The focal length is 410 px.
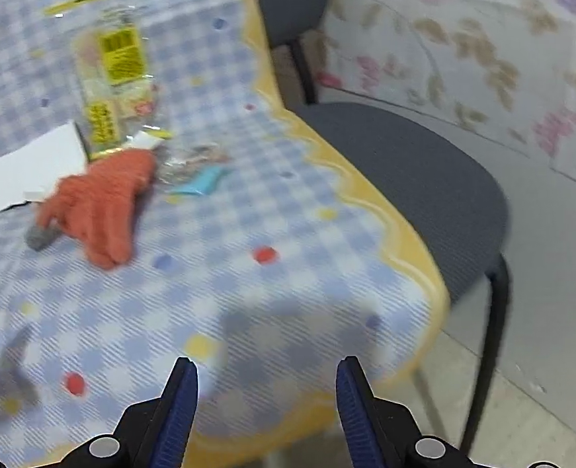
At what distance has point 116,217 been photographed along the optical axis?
0.950ft

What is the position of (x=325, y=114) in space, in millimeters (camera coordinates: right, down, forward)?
(44, -140, 459)

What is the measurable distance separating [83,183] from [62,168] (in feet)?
0.596

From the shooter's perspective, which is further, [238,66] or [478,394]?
[238,66]

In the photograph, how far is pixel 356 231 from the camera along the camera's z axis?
0.272 meters

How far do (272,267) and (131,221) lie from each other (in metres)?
0.140

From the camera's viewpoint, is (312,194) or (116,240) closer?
(116,240)

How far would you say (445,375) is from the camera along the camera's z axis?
0.674 metres

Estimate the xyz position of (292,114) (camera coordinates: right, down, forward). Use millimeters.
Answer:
(7, -144, 478)

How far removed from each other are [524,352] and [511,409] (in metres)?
0.110

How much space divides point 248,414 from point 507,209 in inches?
9.40

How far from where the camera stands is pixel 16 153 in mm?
438

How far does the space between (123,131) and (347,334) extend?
0.388m

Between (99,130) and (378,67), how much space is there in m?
0.411

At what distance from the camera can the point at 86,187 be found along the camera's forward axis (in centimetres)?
29.6

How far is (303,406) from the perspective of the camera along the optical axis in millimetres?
218

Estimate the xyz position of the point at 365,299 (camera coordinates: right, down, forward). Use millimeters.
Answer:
(45, 38, 233)

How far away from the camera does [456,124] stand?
51.8 cm

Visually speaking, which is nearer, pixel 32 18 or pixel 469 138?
pixel 32 18

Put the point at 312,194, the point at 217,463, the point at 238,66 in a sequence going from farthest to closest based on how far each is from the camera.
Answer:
the point at 238,66, the point at 312,194, the point at 217,463

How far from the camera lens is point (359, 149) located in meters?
0.365

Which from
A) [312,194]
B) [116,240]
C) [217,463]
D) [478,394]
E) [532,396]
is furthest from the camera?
[532,396]

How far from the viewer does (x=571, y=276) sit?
1.484 ft
